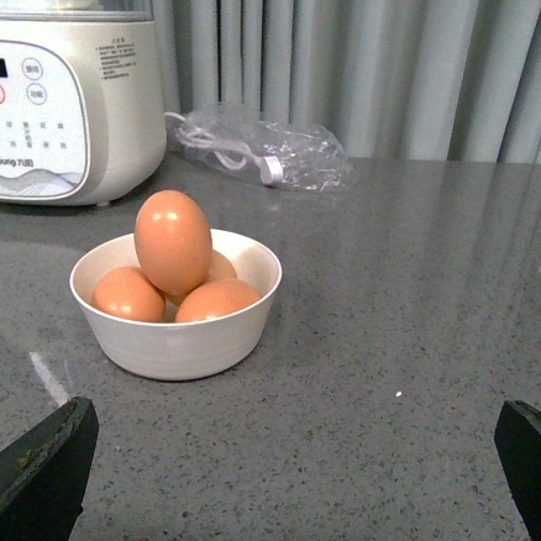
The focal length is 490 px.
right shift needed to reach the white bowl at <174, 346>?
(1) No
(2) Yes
1
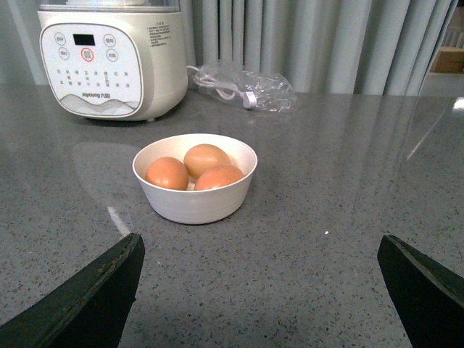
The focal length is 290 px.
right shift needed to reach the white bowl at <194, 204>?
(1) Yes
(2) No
2
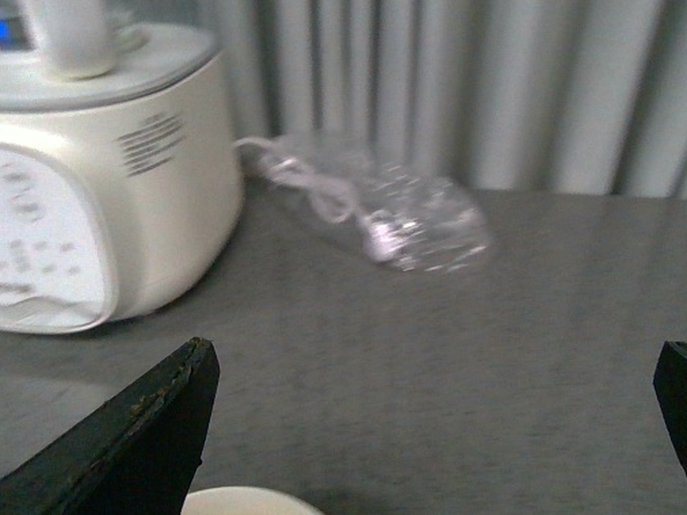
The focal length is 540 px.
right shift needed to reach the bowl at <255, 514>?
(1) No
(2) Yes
1
